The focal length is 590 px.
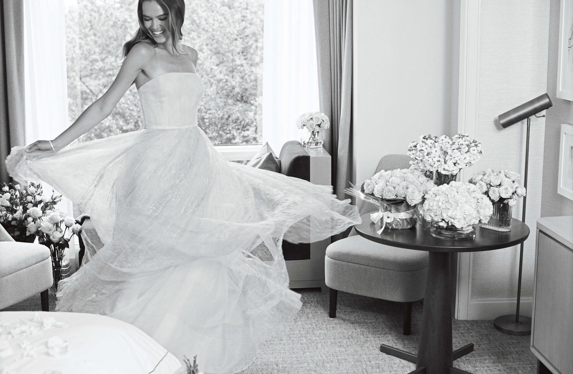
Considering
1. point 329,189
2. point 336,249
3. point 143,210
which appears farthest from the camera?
point 336,249

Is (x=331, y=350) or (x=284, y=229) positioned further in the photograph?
(x=331, y=350)

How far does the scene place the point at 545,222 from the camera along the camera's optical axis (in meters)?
2.62

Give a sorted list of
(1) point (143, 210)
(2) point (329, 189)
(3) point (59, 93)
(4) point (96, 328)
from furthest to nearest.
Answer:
(3) point (59, 93) → (2) point (329, 189) → (1) point (143, 210) → (4) point (96, 328)

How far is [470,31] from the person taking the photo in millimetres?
3279

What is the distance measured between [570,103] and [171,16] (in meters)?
2.05

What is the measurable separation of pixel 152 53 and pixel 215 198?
2.17 feet

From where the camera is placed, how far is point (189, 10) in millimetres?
4820

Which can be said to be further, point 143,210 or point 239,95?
point 239,95

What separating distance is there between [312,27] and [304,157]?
1345mm

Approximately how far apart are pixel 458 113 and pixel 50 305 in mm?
2874

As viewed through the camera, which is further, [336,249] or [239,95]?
[239,95]

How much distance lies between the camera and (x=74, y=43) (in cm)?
473

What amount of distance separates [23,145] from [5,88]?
43cm

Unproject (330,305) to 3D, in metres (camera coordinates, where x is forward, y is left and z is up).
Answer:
(3.68, -0.27, -0.74)

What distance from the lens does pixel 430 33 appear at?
3752 millimetres

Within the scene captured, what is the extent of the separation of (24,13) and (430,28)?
2943mm

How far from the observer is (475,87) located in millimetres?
3330

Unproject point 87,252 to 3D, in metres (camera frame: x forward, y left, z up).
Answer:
(2.74, 0.92, -0.31)

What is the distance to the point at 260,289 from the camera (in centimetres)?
246

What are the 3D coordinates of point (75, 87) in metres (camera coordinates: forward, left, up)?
(4.78, 1.70, 0.80)

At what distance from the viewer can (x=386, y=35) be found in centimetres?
383

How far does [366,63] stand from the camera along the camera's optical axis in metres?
3.85
